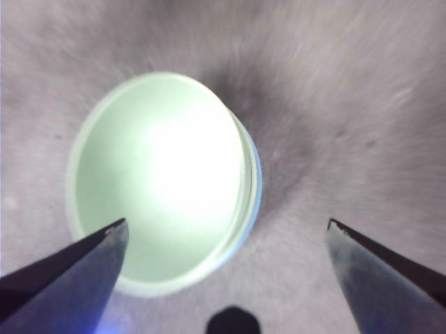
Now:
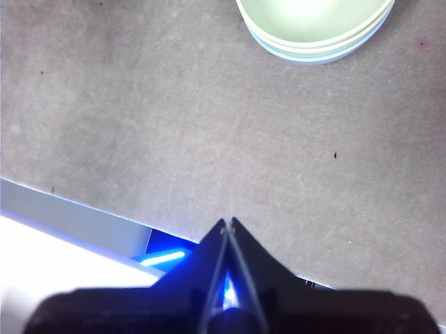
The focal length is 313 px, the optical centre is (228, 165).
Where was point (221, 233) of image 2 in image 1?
on the gripper
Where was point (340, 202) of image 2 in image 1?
out of view
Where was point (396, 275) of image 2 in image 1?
out of view
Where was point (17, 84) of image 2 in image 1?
[24, 144]
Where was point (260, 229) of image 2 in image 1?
out of view
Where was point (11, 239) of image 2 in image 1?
out of view
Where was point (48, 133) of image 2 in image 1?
[52, 220]
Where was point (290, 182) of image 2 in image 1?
out of view
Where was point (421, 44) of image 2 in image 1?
out of view
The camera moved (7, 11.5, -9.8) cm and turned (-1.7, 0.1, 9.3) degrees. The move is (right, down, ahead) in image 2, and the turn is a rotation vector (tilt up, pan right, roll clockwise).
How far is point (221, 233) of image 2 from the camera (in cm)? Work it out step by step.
In image 1: it moves with the camera, so can't triangulate
Estimated depth ≈ 11.3 cm
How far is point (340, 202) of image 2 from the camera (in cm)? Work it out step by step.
In image 1: out of view, so can't triangulate
Estimated depth ≈ 31.5 cm
